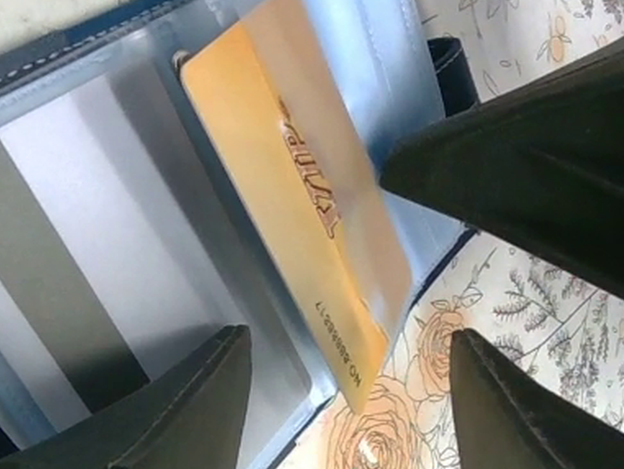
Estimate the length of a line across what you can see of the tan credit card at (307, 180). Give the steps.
Physical size ≈ 8.5 cm
Opposite edges: (235, 26), (387, 350)
Apparent size = √((387 - 235)² + (350 - 26)²) = 358 px
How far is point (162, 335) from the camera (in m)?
0.141
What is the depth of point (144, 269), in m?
0.139
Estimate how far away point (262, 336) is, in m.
0.159
